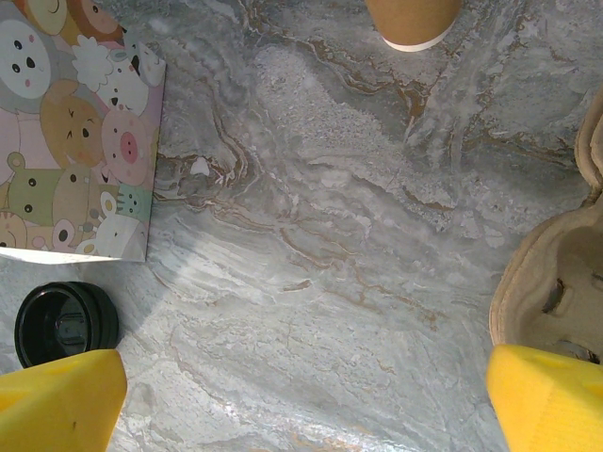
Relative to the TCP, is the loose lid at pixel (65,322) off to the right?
Nope.
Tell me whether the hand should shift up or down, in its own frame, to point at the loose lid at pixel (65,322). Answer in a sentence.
It's down in the gripper's frame.
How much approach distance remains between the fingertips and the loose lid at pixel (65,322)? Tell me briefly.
Around 8.1 inches to go.
